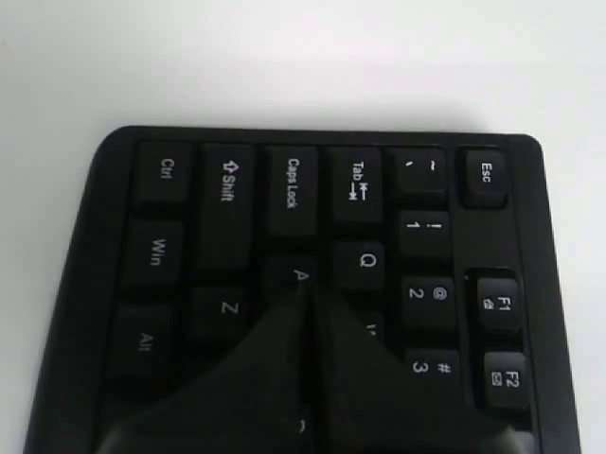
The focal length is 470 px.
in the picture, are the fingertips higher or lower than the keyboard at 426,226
lower
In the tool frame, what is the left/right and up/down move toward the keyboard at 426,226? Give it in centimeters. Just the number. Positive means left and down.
(-3.4, -2.1)
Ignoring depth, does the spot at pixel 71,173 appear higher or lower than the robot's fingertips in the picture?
higher
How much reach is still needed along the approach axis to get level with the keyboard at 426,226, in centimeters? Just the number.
2.3
